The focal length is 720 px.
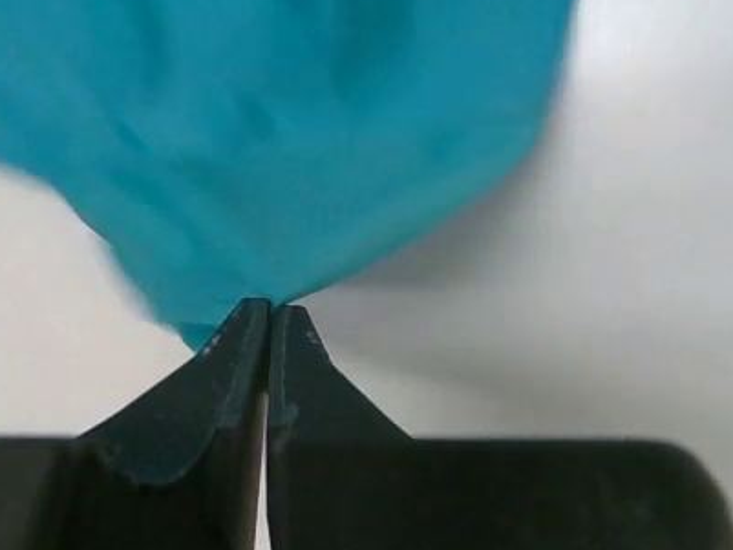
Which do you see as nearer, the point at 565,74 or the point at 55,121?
the point at 565,74

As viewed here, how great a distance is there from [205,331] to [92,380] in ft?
0.215

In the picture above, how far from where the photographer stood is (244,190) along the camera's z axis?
263mm

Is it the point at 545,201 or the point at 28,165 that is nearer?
the point at 545,201

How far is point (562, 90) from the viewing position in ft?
0.800

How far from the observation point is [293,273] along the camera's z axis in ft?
0.871

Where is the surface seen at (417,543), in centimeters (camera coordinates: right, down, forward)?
(0.2, 1.2, 3.3)

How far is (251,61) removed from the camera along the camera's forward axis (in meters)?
0.256

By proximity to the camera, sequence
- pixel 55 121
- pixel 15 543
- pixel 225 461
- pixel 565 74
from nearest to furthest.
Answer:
pixel 15 543 → pixel 225 461 → pixel 565 74 → pixel 55 121

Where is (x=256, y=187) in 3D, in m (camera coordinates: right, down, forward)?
(-0.041, -0.032, 0.261)

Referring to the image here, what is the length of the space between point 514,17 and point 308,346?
164 millimetres

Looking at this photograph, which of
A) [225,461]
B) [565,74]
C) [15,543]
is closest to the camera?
[15,543]

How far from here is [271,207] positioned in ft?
0.860

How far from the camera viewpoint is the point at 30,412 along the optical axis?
32.1 cm

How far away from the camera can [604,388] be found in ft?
0.863

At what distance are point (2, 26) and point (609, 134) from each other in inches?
9.38

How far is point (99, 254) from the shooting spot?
29.5 cm

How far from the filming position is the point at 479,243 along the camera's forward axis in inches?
10.27

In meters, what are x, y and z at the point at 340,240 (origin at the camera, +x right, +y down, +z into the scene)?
(-0.010, -0.013, 0.259)

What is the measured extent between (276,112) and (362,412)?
186mm

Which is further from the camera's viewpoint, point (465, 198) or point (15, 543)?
point (465, 198)

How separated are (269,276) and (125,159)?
74mm

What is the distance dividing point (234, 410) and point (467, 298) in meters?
0.181
